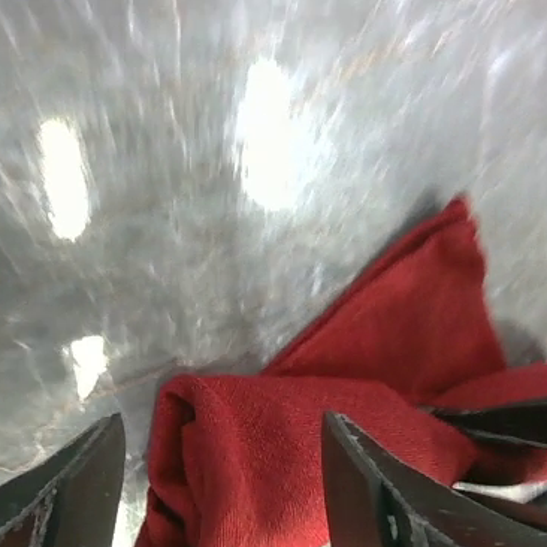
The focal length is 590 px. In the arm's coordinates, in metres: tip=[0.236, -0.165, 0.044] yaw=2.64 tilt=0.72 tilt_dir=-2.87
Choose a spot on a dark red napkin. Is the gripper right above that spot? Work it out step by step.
Dark red napkin: pixel (407, 340)
Going straight down, the gripper lands at: (156, 375)
Gap right in the picture ≈ 0.109 m
Gap up in the picture ≈ -0.011 m, after correcting for the viewing angle (in raw pixels, the point is above the landing spot)
Picture right, in the arm's axes = (cos(yaw), sin(yaw)) = (cos(2.64), sin(2.64)) = (-0.877, 0.481)
Picture up, in the arm's axes = (-sin(yaw), cos(yaw)) = (-0.481, -0.877)
Move = gap right × picture right + gap up × picture up = 0.109 × (-0.877, 0.481) + (-0.011) × (-0.481, -0.877) = (-0.090, 0.062) m
Target = tip + move = (0.236, -0.165) + (-0.090, 0.062) = (0.146, -0.103) m
Length of the move = √((-0.090)² + 0.062²) = 0.109 m
Lined up (within 0.02 m)? 0.109 ≥ 0.02, so no
